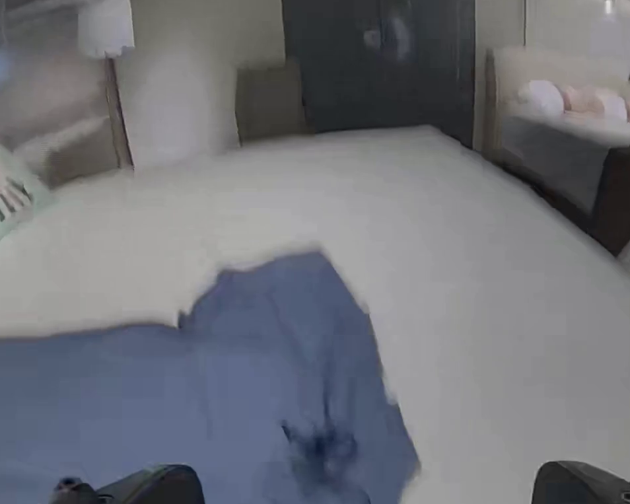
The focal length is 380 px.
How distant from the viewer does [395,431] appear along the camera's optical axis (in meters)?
0.261

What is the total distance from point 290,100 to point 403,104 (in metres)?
1.194

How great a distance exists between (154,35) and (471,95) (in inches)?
98.72

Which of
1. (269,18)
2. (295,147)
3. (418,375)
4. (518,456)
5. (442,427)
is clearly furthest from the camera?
(269,18)

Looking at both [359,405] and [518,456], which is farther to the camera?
[359,405]

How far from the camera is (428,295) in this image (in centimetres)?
41.6

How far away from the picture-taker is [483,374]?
0.980 ft

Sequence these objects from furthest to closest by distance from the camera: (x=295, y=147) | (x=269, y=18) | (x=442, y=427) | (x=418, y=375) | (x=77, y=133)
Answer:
1. (x=269, y=18)
2. (x=77, y=133)
3. (x=295, y=147)
4. (x=418, y=375)
5. (x=442, y=427)

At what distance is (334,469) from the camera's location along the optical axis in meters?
0.238

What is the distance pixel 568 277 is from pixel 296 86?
1.818 metres

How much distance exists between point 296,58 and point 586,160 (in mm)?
2081

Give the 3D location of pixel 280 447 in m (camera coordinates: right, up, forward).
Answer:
(-0.030, -0.147, 0.260)

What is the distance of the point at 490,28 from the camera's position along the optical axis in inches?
94.93

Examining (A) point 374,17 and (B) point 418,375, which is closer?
(B) point 418,375

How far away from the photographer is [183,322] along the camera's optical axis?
1.395ft

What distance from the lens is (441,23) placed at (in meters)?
2.435

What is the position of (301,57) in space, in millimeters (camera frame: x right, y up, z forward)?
(-142, 1453, 2597)

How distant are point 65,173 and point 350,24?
216.5 cm

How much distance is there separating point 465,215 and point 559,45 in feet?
9.764

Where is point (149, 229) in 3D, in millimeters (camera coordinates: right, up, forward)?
(-343, 52, 738)

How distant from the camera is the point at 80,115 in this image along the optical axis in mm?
2159

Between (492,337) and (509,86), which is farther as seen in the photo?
(509,86)

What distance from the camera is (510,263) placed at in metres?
0.457
